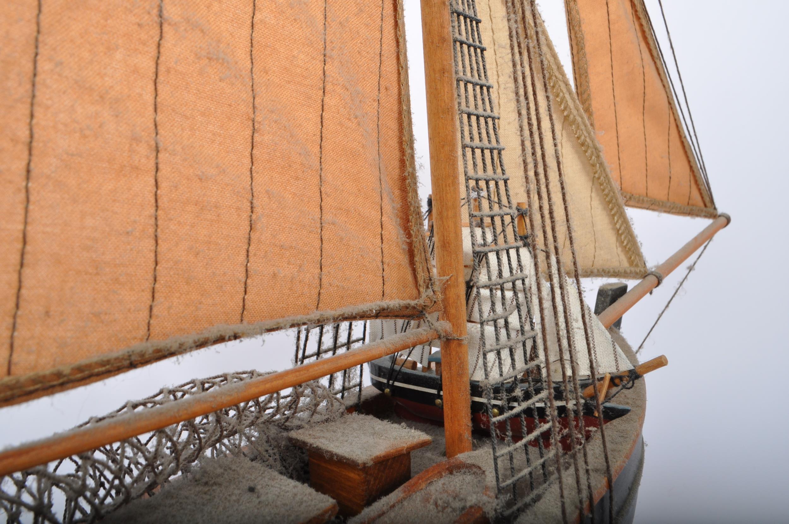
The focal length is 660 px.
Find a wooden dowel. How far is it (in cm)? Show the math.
Location: (660, 269)
Endpoints: (602, 323), (726, 215)
Span in the image = sqrt((726 - 602)^2 + (323 - 215)^2) = 164 px
Actual span ≈ 8.7 cm
Depth = focal length * actual span / span in the image = 660 * 8.7 / 164 = 35.0 cm
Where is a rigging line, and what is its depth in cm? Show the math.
Location: (674, 295)
Endpoints: (636, 354), (711, 238)
Span in the image = sqrt((711 - 636)^2 + (354 - 238)^2) = 138 px
Actual span ≈ 8.2 cm
Depth = focal length * actual span / span in the image = 660 * 8.2 / 138 = 39.2 cm
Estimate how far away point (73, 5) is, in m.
0.148
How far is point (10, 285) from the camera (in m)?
0.141
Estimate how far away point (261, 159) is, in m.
0.173
